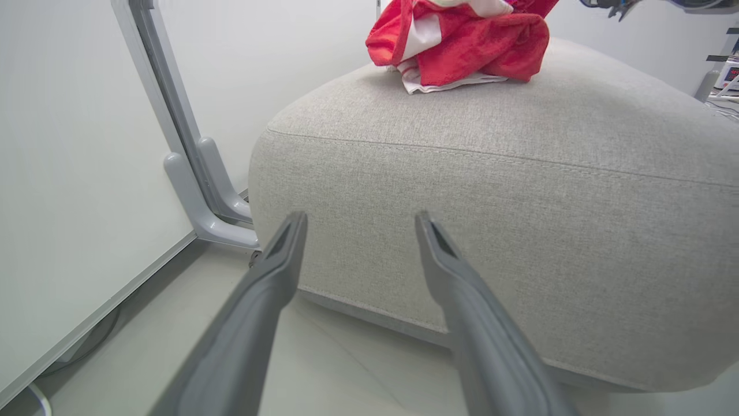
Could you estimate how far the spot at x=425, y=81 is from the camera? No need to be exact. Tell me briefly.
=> From where the picture was taken, the spot at x=425, y=81 is about 0.32m away.
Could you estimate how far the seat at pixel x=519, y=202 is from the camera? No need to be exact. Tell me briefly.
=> From where the picture was taken, the seat at pixel x=519, y=202 is about 0.23m away.
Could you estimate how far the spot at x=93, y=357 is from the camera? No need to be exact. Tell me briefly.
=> From where the picture was taken, the spot at x=93, y=357 is about 0.44m away.
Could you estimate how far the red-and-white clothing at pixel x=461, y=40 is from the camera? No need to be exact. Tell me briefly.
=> From where the picture was taken, the red-and-white clothing at pixel x=461, y=40 is about 0.28m away.
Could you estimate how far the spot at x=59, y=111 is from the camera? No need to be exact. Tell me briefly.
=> From where the picture was taken, the spot at x=59, y=111 is about 0.35m away.
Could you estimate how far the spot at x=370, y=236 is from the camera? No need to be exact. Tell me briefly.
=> From where the picture was taken, the spot at x=370, y=236 is about 0.30m away.
